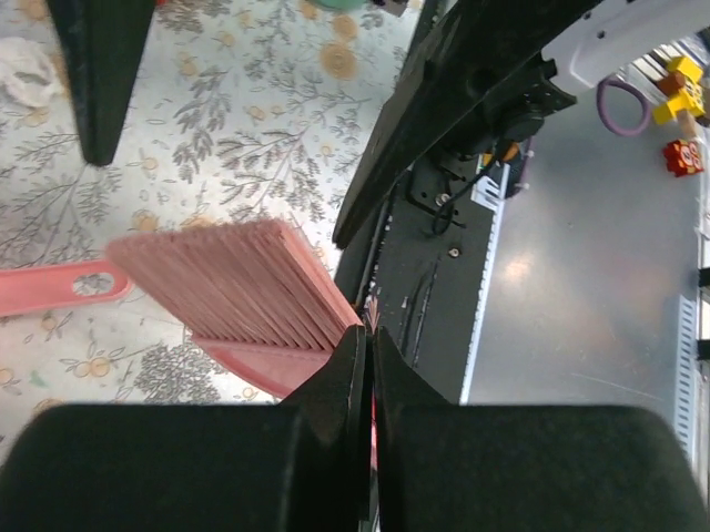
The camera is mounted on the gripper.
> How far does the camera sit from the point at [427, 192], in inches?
18.4
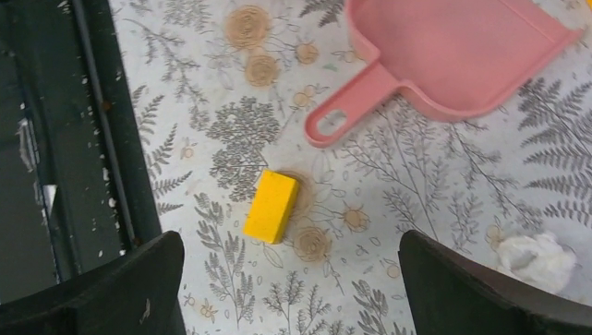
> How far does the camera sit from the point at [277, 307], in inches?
11.8
